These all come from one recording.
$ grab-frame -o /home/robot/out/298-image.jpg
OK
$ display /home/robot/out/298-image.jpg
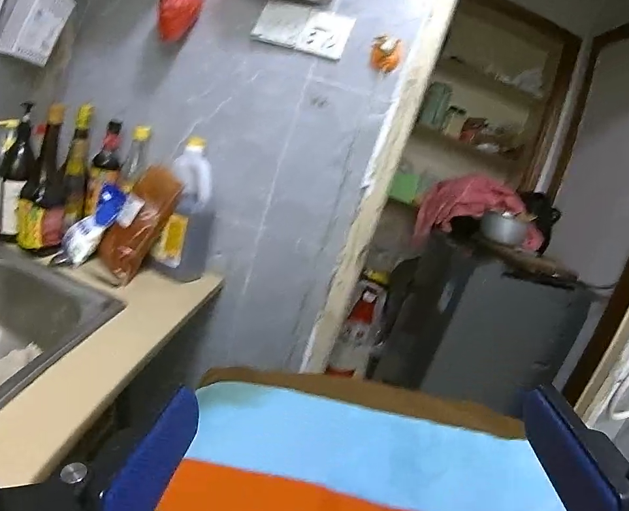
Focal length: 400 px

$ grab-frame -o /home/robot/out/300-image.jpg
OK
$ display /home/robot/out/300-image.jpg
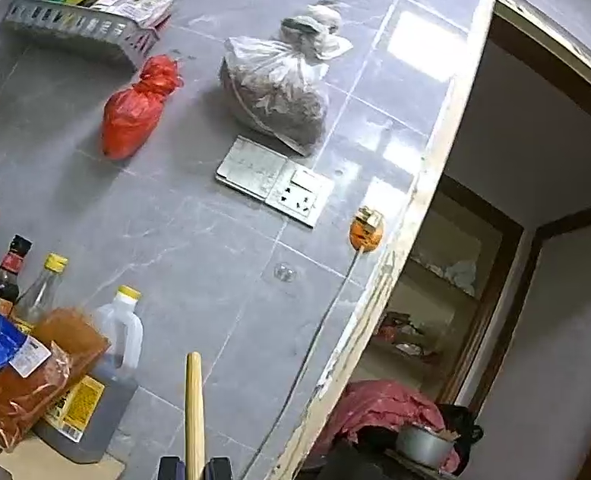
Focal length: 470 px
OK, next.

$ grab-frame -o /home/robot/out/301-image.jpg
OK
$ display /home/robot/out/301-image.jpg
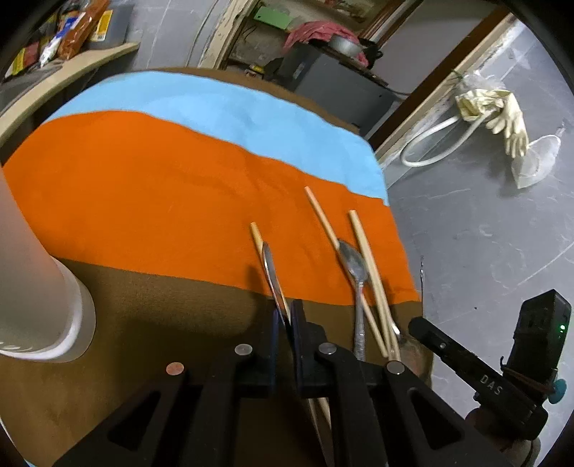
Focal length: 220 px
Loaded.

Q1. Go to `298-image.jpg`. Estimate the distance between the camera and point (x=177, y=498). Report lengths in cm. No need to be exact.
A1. 30 centimetres

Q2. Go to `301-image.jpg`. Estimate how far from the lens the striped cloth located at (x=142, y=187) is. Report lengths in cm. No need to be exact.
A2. 14 centimetres

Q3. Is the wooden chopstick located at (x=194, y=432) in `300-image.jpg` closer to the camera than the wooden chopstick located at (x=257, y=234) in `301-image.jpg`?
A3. yes

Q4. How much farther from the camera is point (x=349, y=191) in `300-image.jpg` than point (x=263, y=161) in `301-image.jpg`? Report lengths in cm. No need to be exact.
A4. 54 centimetres

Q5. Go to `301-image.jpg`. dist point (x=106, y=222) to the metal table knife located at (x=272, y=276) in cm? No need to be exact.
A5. 12 centimetres

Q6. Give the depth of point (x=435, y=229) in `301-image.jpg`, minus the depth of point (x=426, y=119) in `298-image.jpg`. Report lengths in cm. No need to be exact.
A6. -126 centimetres

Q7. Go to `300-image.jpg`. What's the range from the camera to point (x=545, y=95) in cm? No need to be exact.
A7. 151 centimetres

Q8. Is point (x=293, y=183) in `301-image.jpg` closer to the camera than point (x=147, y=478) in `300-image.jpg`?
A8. yes

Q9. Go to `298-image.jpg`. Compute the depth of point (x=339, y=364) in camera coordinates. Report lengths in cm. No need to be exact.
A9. 183 centimetres

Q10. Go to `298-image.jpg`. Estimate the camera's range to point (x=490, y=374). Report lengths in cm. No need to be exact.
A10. 120 centimetres

